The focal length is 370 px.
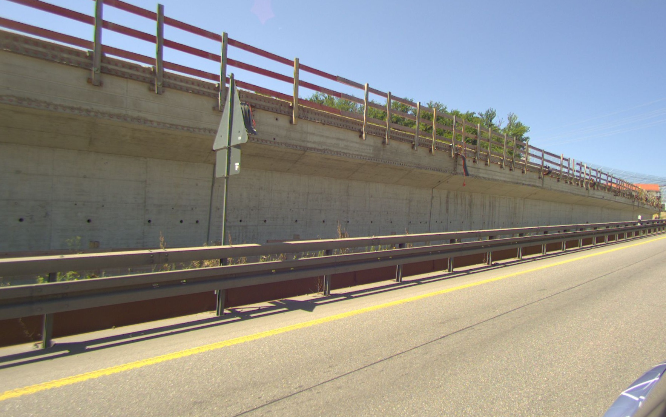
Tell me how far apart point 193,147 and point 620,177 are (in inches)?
1589

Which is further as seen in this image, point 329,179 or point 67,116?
point 329,179

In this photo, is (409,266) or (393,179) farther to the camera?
(393,179)

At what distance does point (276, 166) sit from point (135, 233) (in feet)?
13.3

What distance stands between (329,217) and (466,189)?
8655 millimetres

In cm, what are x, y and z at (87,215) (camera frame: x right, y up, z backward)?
(-531, -15, -809)

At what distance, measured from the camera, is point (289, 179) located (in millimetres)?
11417

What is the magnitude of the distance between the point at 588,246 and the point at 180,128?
16.3 meters

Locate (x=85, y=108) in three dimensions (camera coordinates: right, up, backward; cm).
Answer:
(-470, 182, -711)

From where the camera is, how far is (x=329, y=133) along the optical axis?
36.2 feet

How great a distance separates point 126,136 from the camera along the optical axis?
313 inches

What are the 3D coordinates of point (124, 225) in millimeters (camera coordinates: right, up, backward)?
(-4770, -370, -8568)

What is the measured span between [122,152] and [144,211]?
1.37 meters

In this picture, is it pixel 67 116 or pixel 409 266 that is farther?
pixel 409 266

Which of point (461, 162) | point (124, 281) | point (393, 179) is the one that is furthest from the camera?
point (461, 162)

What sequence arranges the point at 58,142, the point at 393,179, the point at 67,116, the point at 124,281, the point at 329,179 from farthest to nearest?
the point at 393,179 → the point at 329,179 → the point at 124,281 → the point at 58,142 → the point at 67,116

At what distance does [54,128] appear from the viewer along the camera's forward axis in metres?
7.18

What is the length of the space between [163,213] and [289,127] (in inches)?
150

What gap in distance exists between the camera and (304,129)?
34.2 ft

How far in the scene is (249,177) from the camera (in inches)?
415

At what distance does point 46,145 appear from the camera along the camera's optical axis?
7540mm

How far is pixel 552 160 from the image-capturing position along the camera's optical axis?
22.7 meters

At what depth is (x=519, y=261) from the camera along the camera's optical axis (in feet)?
35.6
